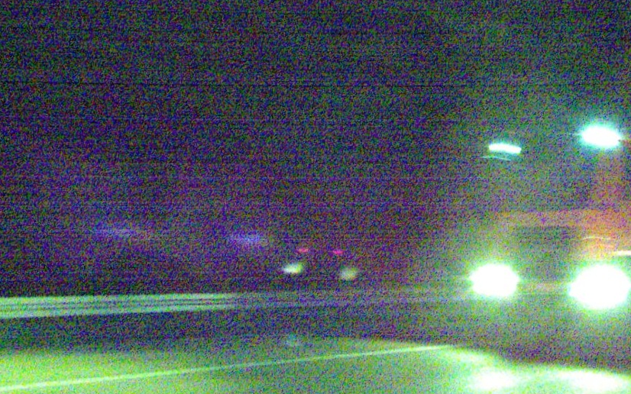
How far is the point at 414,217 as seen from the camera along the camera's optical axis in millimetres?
23812

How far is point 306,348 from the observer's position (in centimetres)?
1158

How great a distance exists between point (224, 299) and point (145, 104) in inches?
317

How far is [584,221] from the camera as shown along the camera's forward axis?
427 inches

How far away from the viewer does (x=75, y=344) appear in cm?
1188

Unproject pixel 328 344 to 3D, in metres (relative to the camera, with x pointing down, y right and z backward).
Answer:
(2.28, 0.23, -12.05)

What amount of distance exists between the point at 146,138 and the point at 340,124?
6.95 metres

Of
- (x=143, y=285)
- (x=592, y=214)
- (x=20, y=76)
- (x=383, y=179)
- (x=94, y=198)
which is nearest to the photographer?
(x=592, y=214)

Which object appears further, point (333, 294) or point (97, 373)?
point (333, 294)

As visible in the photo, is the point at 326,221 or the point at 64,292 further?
the point at 326,221

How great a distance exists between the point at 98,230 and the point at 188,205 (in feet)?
8.88

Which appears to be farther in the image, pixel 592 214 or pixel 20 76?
pixel 20 76

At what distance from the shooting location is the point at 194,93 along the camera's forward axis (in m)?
21.8

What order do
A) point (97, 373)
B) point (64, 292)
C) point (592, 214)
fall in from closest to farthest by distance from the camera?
point (97, 373) < point (592, 214) < point (64, 292)

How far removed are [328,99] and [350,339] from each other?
14095mm

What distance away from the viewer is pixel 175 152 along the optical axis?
65.7 ft

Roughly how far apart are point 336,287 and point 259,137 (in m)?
5.20

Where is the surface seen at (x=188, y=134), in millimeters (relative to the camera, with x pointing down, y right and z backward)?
(-1587, -3340, -20559)

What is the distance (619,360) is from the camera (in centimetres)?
1026

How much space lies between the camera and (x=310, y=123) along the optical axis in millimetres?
21415

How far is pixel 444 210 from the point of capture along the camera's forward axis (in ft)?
80.1

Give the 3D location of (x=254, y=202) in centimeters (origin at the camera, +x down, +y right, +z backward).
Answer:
(16, -158, -1996)

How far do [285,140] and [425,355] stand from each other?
1073cm
